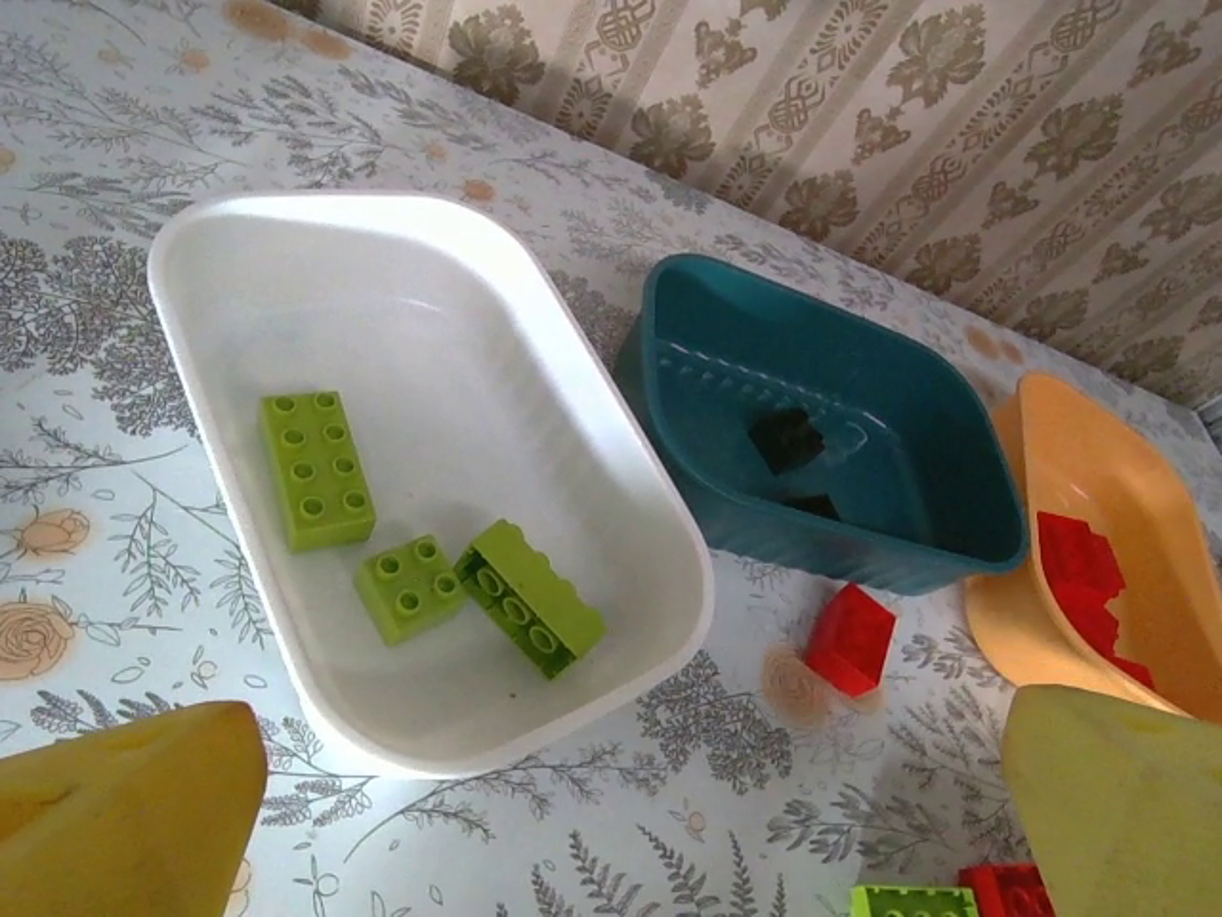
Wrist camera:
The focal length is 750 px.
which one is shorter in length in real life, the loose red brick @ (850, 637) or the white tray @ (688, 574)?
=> The loose red brick.
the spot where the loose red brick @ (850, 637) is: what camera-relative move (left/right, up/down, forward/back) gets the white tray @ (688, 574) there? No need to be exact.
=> Right: 9cm, down: 4cm, forward: 7cm.
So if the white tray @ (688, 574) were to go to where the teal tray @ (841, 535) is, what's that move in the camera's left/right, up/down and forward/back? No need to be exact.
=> Right: 8cm, up: 1cm, forward: 5cm.
